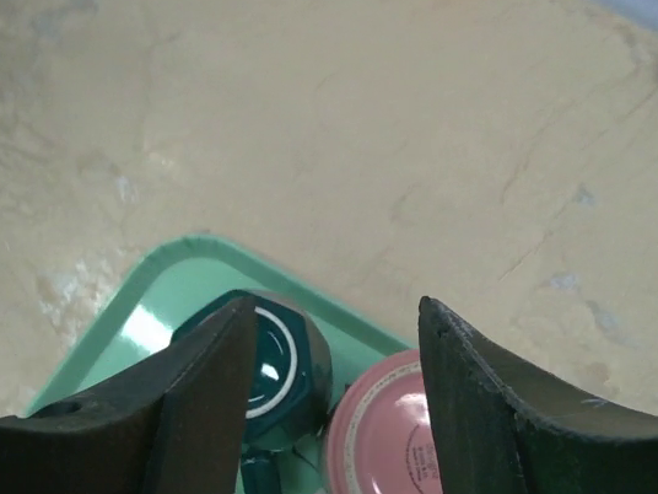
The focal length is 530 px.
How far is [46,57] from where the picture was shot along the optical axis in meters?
0.405

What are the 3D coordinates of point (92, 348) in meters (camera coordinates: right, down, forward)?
(-0.142, 0.061, 0.324)

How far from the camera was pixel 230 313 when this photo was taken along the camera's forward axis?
11.4cm

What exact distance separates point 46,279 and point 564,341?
0.339 m

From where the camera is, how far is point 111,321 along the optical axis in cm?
32.8

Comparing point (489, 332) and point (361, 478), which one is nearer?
point (361, 478)

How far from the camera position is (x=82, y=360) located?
320 mm

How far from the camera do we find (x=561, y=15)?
44.1cm

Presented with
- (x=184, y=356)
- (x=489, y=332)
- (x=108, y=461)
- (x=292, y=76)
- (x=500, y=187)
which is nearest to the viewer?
(x=108, y=461)

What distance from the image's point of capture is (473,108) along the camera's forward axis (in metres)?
0.404

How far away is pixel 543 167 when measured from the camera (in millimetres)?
390

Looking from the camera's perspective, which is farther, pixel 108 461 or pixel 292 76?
pixel 292 76

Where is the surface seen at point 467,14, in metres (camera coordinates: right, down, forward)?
(0.114, -0.193, 0.437)

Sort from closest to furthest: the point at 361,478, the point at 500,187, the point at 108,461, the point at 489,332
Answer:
the point at 108,461 → the point at 361,478 → the point at 489,332 → the point at 500,187

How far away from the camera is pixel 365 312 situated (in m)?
0.347

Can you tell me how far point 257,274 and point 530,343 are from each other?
0.601ft

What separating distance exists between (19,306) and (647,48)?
51.3cm

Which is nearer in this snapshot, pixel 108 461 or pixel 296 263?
pixel 108 461

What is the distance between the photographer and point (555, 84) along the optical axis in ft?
1.366

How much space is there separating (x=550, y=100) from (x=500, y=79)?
4.2 centimetres

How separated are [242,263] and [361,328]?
8.7 centimetres

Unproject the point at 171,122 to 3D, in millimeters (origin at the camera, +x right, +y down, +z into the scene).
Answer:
(-115, -91, 389)

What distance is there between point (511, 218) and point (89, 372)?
0.294 meters
